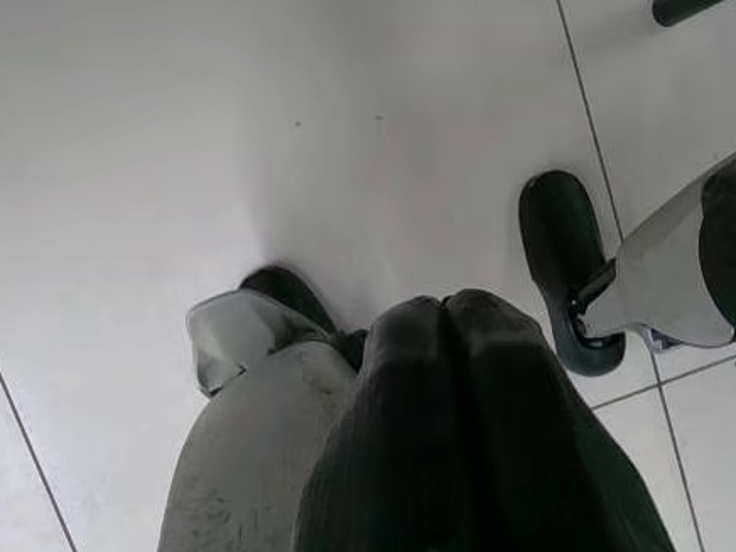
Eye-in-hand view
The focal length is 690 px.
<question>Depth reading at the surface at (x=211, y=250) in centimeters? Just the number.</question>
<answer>59.7</answer>
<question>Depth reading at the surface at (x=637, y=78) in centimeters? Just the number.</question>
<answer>61.5</answer>
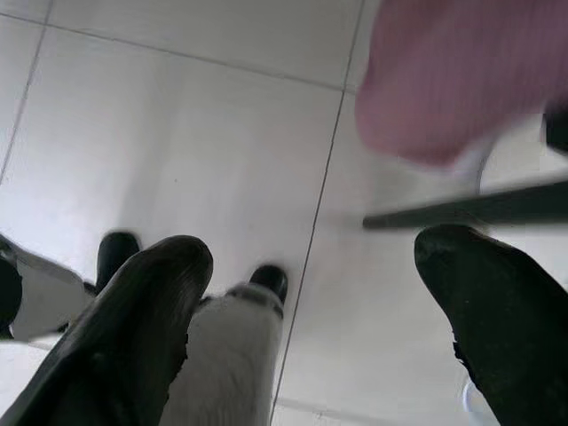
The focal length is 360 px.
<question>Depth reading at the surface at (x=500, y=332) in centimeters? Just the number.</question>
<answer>7.0</answer>
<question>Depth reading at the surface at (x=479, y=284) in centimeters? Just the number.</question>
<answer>7.5</answer>
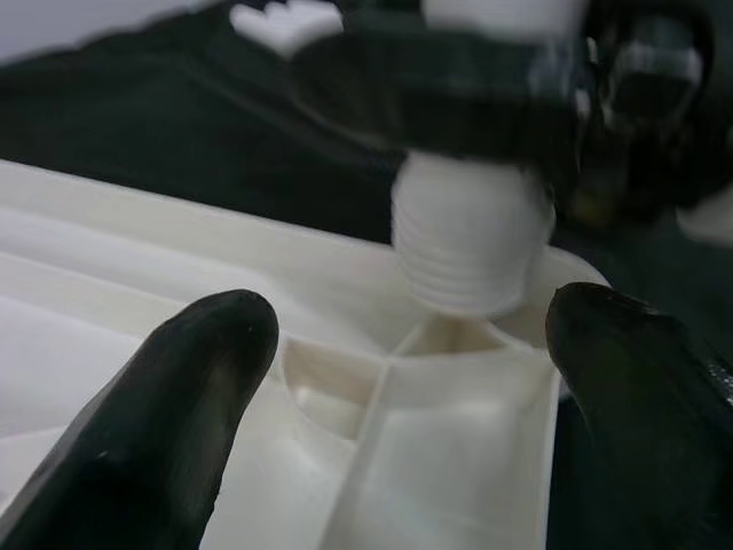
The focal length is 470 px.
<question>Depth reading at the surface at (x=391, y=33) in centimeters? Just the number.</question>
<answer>8.6</answer>
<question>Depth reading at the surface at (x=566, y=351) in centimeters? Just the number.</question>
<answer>9.0</answer>
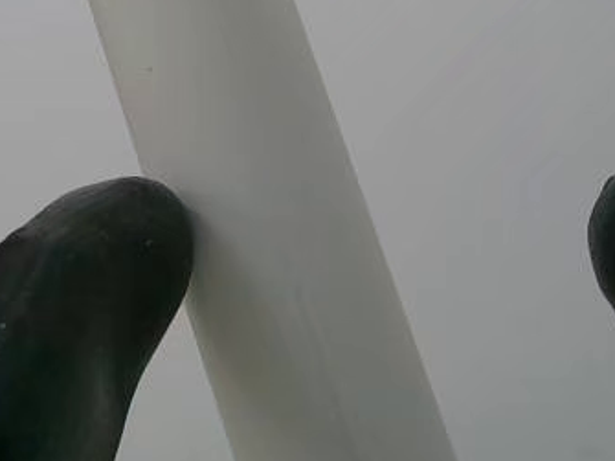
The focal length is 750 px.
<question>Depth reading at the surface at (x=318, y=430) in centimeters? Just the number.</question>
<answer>9.8</answer>
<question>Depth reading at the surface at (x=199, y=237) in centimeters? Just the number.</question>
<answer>10.1</answer>
